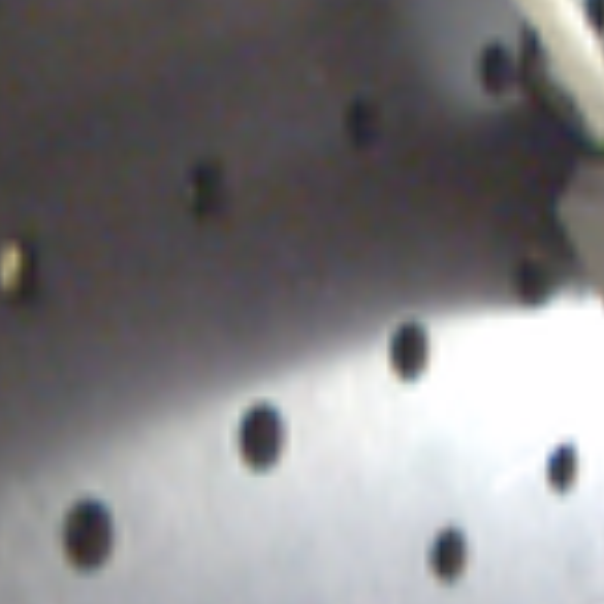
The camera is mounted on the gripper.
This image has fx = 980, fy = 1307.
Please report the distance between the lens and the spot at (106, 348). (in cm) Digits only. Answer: 11.4
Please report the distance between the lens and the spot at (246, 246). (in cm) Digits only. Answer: 12.2
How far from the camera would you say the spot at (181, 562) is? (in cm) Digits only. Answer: 11.9
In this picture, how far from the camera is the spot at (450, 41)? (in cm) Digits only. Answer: 13.7
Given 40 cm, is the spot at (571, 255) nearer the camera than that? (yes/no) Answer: Yes
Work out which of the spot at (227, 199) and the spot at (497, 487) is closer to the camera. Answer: spot at (227, 199)
